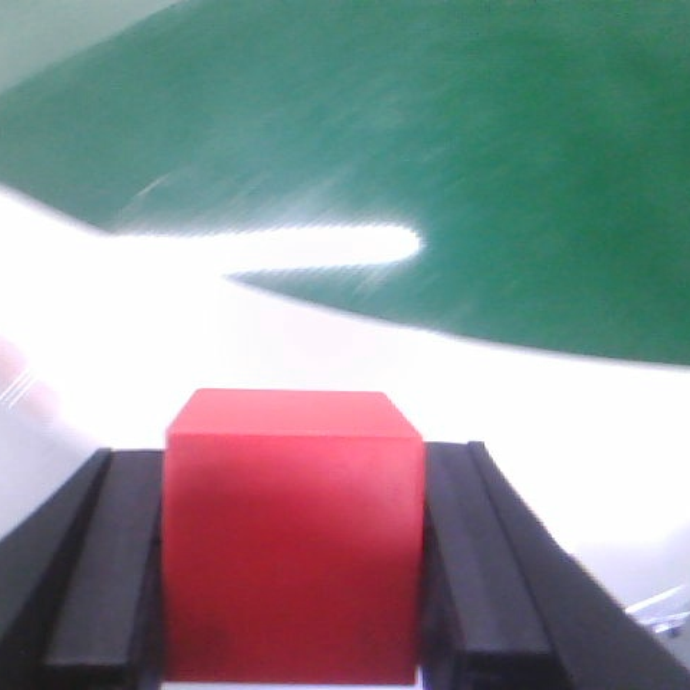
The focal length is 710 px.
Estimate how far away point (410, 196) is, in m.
0.450
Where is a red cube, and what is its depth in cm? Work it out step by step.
Pixel: (295, 488)
Endpoints: (162, 534), (419, 539)
Size in the image = √((419 - 162)² + (539 - 534)²) = 257 px
Physical size ≈ 3.3 cm
Distance = focal length · physical size / size in the image = 710 · 3.3 / 257 = 9.1 cm
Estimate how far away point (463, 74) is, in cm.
50.9
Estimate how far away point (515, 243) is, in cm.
42.7
